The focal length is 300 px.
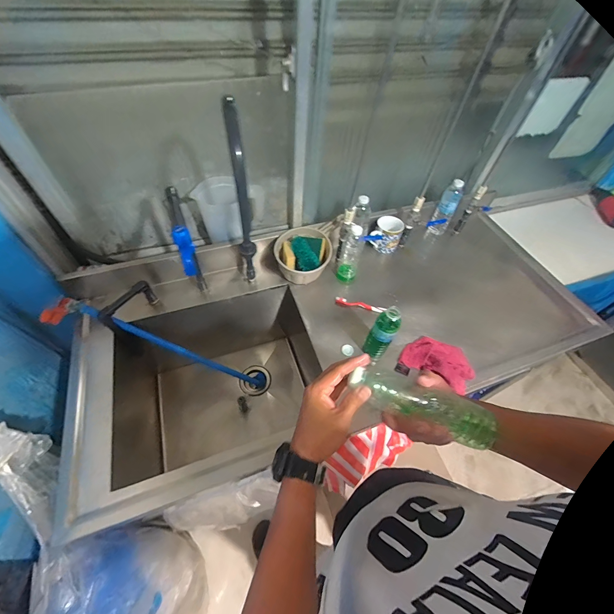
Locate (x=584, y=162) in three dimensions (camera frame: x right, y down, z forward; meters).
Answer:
(1.229, -0.641, 1.323)

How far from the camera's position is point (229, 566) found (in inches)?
48.85

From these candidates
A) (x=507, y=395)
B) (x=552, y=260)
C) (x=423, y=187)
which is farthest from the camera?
(x=507, y=395)

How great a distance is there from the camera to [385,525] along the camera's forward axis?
39.9 cm

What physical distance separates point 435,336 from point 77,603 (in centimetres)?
101.0

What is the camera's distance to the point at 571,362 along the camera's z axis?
5.563ft

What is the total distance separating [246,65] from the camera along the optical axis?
83.1 cm

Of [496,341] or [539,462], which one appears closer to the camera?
[539,462]

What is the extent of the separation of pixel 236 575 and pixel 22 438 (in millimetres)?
1045

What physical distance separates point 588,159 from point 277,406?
1.684 meters

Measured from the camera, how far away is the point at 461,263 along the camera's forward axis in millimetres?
1083

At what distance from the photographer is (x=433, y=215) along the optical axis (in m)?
1.090

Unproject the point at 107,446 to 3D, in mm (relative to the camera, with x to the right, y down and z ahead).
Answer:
(-448, 313, 681)

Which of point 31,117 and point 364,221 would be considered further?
point 364,221

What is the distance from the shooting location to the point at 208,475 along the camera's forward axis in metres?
0.635

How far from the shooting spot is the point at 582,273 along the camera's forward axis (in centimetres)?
137.3

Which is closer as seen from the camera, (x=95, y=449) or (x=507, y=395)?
(x=95, y=449)

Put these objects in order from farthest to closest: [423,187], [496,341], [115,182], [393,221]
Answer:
1. [423,187]
2. [393,221]
3. [496,341]
4. [115,182]

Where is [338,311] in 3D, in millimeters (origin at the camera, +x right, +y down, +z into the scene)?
(97, 14, 923)

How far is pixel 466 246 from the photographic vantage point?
1105mm

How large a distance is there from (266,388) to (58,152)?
91.8cm

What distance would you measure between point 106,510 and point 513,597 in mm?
692

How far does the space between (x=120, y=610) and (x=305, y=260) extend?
916mm
